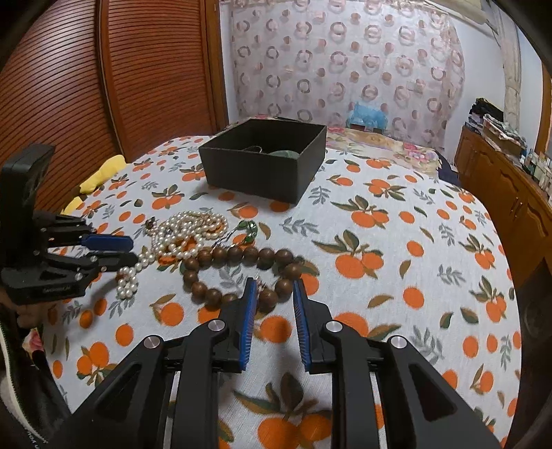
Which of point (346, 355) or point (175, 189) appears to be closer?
point (346, 355)

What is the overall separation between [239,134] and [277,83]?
1.991 meters

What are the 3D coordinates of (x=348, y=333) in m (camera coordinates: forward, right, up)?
(0.074, 0.029, -0.040)

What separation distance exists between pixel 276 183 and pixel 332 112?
2.002 meters

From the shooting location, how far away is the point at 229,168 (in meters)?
0.235

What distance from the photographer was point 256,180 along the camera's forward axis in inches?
9.11

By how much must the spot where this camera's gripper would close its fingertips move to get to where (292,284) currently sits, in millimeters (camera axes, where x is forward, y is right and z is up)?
(23, 11, -1)

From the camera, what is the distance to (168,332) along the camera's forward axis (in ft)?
0.441

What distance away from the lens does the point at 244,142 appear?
313 millimetres

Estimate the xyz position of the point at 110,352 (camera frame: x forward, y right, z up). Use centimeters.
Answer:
(11.3, -13.4, -9.7)

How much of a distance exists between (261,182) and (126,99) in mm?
935

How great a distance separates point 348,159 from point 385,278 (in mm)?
216

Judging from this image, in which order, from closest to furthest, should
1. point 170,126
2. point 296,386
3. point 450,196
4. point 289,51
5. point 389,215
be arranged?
1. point 296,386
2. point 389,215
3. point 450,196
4. point 170,126
5. point 289,51

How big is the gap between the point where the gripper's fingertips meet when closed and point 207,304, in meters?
0.061

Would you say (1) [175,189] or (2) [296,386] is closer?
(2) [296,386]

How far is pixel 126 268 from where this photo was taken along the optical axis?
6.66 inches

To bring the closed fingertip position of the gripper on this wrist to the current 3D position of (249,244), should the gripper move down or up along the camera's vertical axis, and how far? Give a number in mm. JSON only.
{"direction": "up", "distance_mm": 26}

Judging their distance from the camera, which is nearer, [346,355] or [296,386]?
[346,355]

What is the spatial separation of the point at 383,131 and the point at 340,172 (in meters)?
1.782

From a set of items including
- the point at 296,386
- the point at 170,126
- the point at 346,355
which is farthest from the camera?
the point at 170,126

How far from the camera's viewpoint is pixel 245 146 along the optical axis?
31.7 centimetres

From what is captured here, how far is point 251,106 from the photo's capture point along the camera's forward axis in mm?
2023

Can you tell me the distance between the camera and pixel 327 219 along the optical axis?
0.214 meters

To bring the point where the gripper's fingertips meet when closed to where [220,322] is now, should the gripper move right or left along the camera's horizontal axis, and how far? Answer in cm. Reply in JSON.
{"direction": "left", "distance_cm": 2.3}

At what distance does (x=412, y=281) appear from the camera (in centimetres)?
15.4

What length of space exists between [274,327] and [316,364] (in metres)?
0.077

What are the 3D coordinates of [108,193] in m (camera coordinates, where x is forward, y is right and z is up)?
(0.296, -0.305, 0.072)
